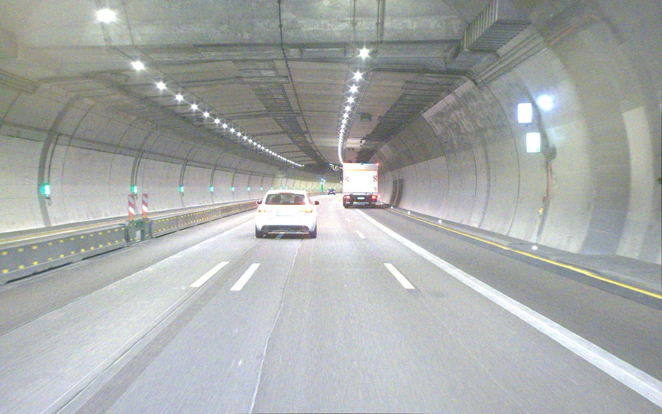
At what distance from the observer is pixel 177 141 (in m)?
69.1

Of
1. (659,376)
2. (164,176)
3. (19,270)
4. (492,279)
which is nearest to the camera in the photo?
(659,376)

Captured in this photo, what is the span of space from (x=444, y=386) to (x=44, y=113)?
31.0 m

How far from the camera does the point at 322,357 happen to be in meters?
10.7

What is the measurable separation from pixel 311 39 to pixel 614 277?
13.2m

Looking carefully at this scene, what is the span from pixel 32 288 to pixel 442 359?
877 centimetres

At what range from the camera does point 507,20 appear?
25.3 meters

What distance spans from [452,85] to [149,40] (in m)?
13.2

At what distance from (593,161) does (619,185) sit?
1689 mm

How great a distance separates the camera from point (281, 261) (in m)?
24.2

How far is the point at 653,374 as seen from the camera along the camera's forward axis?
9.87 m

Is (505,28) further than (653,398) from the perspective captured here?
Yes

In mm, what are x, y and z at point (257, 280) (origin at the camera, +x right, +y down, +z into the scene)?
(-1168, 1265, 19370)

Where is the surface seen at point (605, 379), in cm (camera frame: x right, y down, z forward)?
(226, 143, 964)

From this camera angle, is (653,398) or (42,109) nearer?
(653,398)

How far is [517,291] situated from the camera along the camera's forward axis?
17.6 meters

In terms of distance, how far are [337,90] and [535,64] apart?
17.7m

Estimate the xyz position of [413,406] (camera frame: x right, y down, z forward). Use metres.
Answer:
(0.59, 1.42, 8.31)

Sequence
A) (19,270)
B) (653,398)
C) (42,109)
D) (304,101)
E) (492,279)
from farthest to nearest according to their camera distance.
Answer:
1. (304,101)
2. (42,109)
3. (492,279)
4. (19,270)
5. (653,398)

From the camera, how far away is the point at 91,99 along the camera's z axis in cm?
4251

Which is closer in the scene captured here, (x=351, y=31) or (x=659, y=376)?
(x=659, y=376)

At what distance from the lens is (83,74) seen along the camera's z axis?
35.3 metres

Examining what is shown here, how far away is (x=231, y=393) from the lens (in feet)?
28.8
